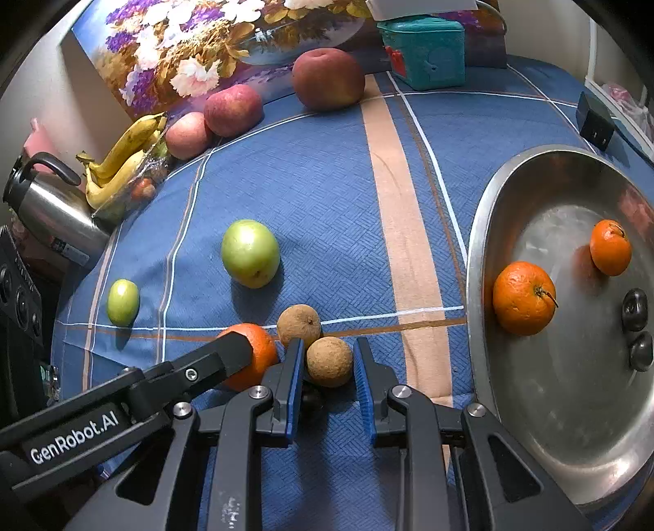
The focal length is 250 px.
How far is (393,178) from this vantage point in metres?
0.160

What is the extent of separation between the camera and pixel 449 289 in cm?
12.6

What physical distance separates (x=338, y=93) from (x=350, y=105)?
23mm

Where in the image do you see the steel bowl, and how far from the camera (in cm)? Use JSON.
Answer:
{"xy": [482, 229], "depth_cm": 10.0}

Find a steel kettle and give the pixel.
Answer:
[49,208]

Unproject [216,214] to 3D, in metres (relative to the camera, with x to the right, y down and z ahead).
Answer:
(-0.103, -0.063, 0.214)

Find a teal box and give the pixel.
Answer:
(423, 49)

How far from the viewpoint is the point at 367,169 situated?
0.559ft

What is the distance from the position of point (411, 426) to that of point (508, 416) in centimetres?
7.0

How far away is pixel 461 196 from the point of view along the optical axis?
0.140 metres

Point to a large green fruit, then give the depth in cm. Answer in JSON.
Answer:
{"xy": [250, 253], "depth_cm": 14.2}

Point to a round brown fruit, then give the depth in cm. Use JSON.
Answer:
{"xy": [329, 362], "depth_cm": 11.4}

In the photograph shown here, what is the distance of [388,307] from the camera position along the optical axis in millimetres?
134

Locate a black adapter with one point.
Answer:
(595, 121)

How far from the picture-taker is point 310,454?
11.7cm

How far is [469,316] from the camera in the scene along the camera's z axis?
3.57 inches

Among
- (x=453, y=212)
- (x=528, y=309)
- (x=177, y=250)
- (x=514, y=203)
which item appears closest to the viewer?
(x=528, y=309)

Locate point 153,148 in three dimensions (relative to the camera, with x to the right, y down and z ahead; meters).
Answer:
(-0.243, -0.187, 0.255)

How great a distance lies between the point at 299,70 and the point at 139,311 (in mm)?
297

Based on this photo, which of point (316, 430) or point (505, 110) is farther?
point (505, 110)

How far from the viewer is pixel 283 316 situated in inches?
5.27

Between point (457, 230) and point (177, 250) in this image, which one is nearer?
point (457, 230)

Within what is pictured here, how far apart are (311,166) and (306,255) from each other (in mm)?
83
